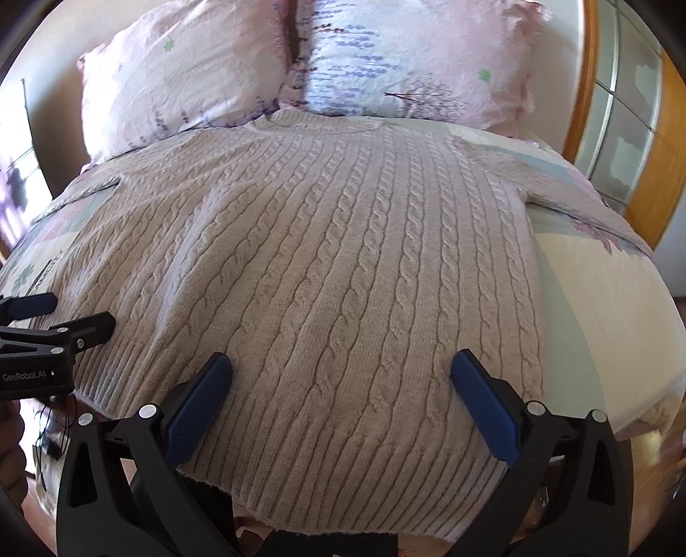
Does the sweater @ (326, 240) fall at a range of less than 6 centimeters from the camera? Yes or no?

No.

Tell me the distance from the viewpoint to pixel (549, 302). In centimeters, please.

Roughly 15.5 centimeters.

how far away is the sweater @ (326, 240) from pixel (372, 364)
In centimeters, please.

Roughly 7.5 centimeters.

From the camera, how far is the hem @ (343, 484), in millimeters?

Roughly 74 millimeters.

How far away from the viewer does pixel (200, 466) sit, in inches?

Roughly 2.8 inches.

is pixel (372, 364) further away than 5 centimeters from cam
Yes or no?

Yes.

